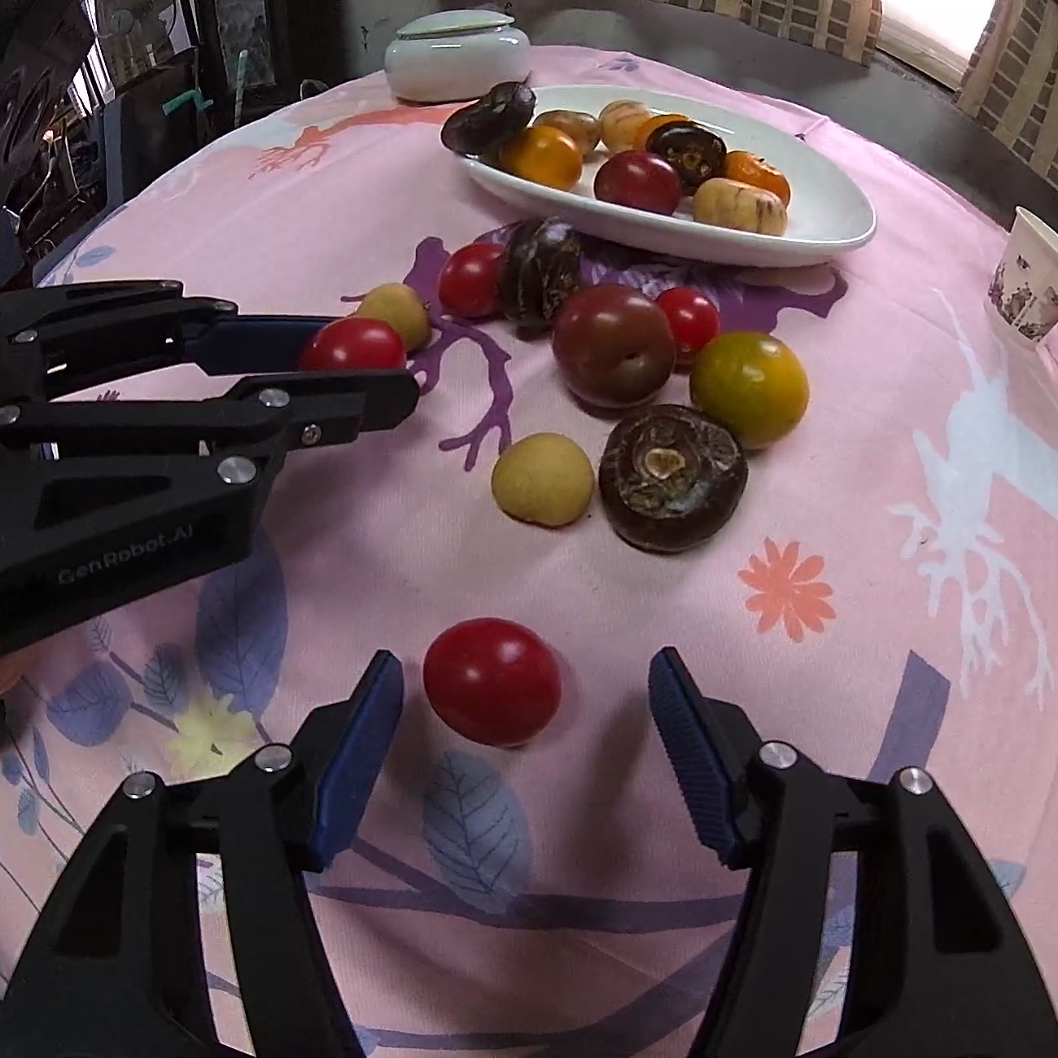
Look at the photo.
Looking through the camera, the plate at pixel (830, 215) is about 21.3 centimetres away.
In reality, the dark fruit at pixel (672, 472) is 4.0 centimetres wide.
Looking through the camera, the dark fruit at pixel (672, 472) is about 13.1 centimetres away.
